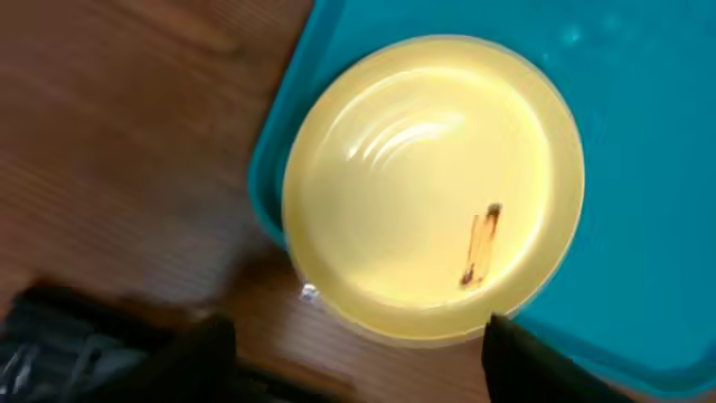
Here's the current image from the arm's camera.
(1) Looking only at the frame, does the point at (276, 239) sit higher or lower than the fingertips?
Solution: higher
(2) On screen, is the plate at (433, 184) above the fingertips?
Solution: yes
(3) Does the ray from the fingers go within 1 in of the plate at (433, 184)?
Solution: no
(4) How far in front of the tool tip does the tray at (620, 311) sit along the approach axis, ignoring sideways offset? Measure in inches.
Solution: 5.8 in
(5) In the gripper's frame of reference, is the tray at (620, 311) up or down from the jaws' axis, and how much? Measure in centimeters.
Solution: 13.0 cm down
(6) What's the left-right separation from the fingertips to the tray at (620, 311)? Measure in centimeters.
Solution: 20.5 cm to the right
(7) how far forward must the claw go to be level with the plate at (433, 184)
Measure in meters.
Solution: 0.143 m
